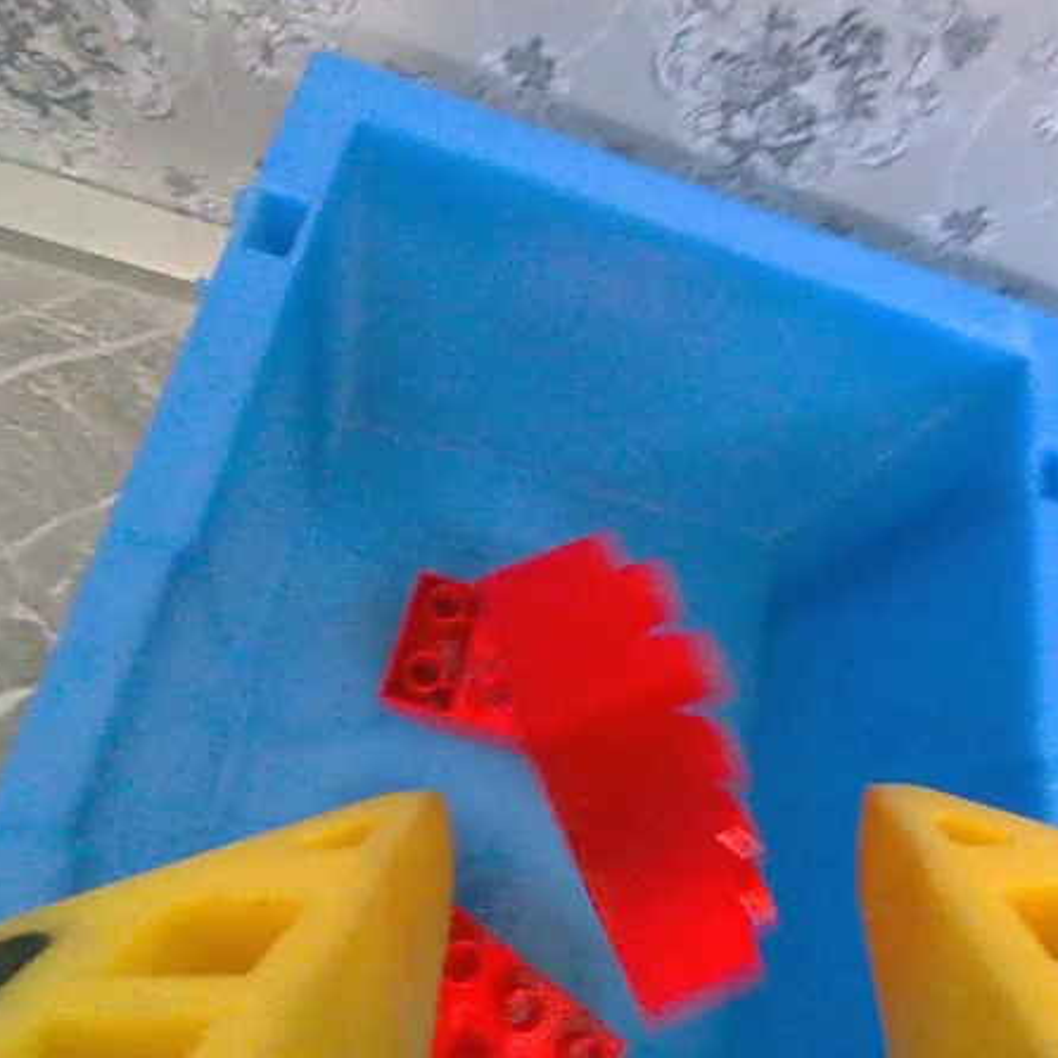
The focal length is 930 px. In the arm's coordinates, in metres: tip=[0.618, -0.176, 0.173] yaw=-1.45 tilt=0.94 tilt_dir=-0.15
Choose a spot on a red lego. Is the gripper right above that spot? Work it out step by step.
Red lego: at (501, 1009)
Spot straight below the gripper: (441, 892)
Gap right in the image ≈ 0.011 m
Gap up in the image ≈ -0.023 m
Image right, in the arm's axes = (cos(yaw), sin(yaw)) = (cos(-1.45), sin(-1.45)) = (0.121, -0.993)
Image up, in the arm's axes = (-sin(yaw), cos(yaw)) = (0.993, 0.121)
Move = gap right * image right + gap up * image up = 0.011 * (0.121, -0.993) + (-0.023) * (0.993, 0.121) = (-0.022, -0.014) m
Goal = tip + move = (0.618, -0.176) + (-0.022, -0.014) = (0.596, -0.190) m
Length of the move = sqrt((-0.022)^2 + (-0.014)^2) = 0.026 m
Lined up (within 0.02 m)? 0.026 >= 0.02, so no
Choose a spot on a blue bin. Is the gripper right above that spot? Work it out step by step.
Blue bin: at (1009, 561)
Spot straight below the gripper: (441, 892)
Gap right in the image ≈ 0.082 m
Gap up in the image ≈ 0.053 m
Image right, in the arm's axes = (cos(yaw), sin(yaw)) = (cos(-1.45), sin(-1.45)) = (0.121, -0.993)
Image up, in the arm's axes = (-sin(yaw), cos(yaw)) = (0.993, 0.121)
Move = gap right * image right + gap up * image up = 0.082 * (0.121, -0.993) + 0.053 * (0.993, 0.121) = (0.063, -0.075) m
Goal = tip + move = (0.618, -0.176) + (0.063, -0.075) = (0.681, -0.251) m
Length of the move = sqrt(0.063^2 + (-0.075)^2) = 0.098 m
Lined up (within 0.02 m)? 0.098 >= 0.02, so no
